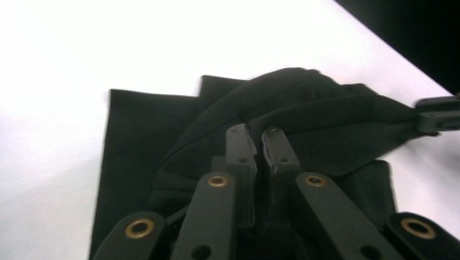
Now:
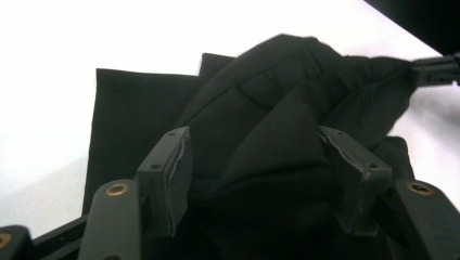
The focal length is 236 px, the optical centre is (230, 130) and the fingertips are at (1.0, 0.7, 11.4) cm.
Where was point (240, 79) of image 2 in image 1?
[244, 108]
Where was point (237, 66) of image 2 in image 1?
[241, 94]
